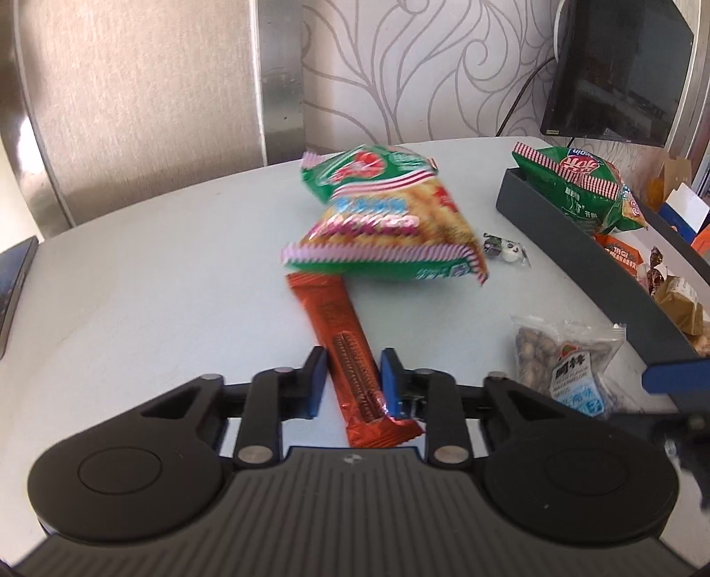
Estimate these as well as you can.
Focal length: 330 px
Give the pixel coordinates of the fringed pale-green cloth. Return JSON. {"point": null}
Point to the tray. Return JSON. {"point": [573, 248]}
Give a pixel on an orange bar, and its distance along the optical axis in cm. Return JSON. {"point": [344, 351], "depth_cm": 15.9}
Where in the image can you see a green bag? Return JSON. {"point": [581, 191]}
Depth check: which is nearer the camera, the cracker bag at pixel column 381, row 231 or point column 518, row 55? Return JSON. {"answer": "cracker bag at pixel column 381, row 231"}
